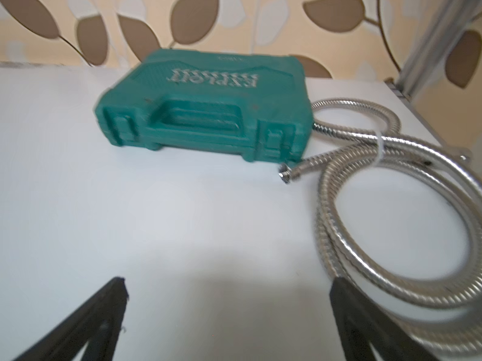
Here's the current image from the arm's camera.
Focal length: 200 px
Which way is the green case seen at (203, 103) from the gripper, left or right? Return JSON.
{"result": "left"}
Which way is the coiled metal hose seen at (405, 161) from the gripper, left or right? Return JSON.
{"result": "right"}
